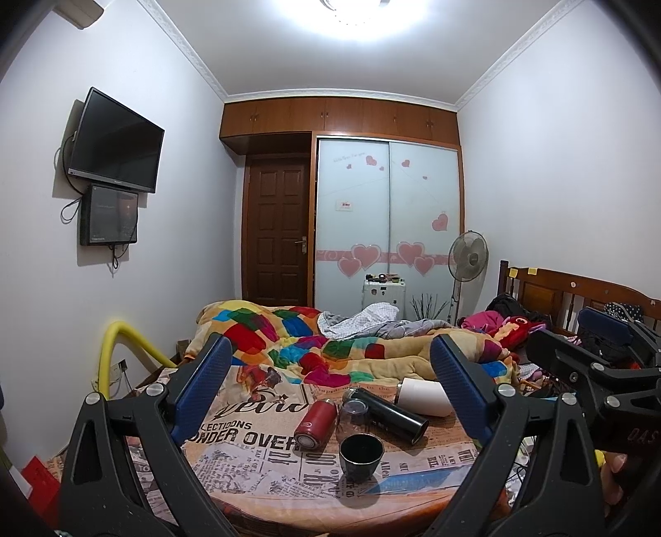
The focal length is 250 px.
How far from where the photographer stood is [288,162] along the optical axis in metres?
2.924

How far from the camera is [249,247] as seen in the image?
302.3 centimetres

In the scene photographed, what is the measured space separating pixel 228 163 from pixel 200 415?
3.064 m

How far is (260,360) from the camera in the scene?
860 millimetres

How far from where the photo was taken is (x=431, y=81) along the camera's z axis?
1.807m

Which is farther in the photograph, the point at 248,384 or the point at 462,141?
the point at 462,141

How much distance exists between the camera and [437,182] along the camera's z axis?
2330mm

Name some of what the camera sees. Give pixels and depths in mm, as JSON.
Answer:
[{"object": "newspaper-print cloth", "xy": [256, 450], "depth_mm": 401}, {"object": "red bottle", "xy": [314, 421], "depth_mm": 435}]

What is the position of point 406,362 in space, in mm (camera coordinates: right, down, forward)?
(279, 357, 874)

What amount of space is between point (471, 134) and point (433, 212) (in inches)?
36.60

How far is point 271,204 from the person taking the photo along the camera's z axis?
9.742ft

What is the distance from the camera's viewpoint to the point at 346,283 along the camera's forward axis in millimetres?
2447

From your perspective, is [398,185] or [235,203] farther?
[235,203]

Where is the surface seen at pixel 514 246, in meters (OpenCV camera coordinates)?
(1.356, -0.148, 1.521)

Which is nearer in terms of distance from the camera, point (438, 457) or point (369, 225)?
point (438, 457)

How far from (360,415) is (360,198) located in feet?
7.123

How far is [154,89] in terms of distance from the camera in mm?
1066

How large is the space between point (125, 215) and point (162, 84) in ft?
3.315
